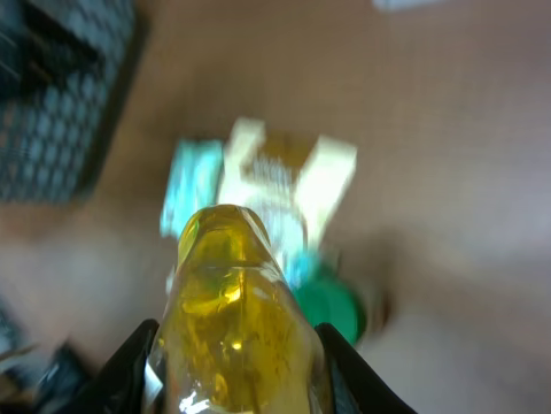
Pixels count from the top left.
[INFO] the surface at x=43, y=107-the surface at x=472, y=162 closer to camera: the surface at x=472, y=162
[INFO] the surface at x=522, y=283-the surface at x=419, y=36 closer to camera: the surface at x=522, y=283
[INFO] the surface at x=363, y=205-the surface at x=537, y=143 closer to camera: the surface at x=537, y=143
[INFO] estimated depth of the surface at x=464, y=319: 327 millimeters
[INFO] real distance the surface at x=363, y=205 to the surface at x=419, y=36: 181 millimeters
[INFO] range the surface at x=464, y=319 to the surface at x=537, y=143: 159 millimeters
